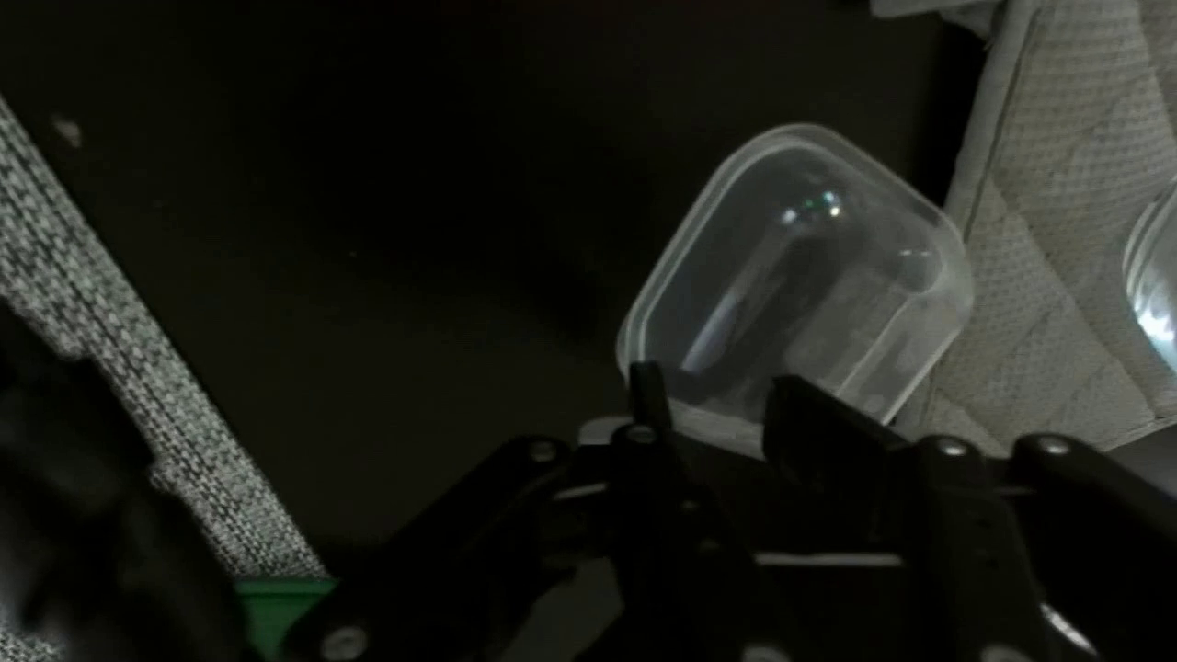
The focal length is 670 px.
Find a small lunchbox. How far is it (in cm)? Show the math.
Location: (792, 280)
Edge pixels: (728, 415), (890, 172)
Apparent size = √((890 - 728)² + (415 - 172)²) = 292 px
Real size ≈ 8.1 cm
Depth = focal length × real size / apparent size = 670 × 8.1 / 292 = 18.6 cm
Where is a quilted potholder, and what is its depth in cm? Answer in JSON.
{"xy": [1034, 304], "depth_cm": 22.8}
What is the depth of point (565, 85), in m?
0.15
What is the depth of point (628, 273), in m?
0.18
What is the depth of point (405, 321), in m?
0.16
